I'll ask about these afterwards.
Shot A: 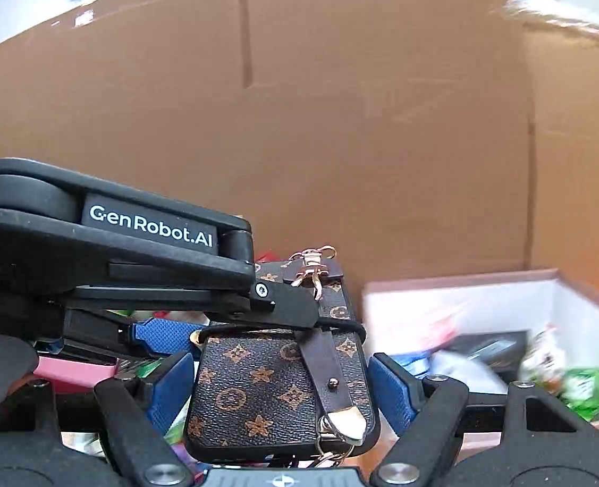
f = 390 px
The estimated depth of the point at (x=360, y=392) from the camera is 0.132 m.
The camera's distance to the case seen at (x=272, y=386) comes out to 0.134 m.
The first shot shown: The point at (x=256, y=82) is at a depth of 0.429 m.
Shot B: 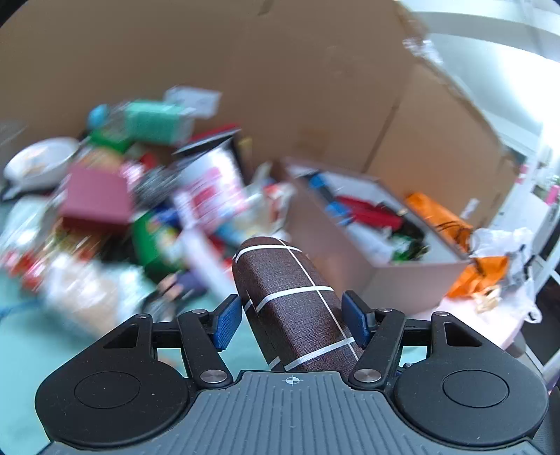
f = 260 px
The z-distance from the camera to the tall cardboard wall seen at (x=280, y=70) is 0.370 m.
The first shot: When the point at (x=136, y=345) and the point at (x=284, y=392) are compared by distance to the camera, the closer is the point at (x=284, y=392).
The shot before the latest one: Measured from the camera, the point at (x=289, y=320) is 0.150 m away.
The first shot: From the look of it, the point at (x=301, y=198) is 0.455 m from the camera.
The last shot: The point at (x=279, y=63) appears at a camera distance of 0.362 m.
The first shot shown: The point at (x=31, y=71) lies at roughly 0.457 m from the camera.
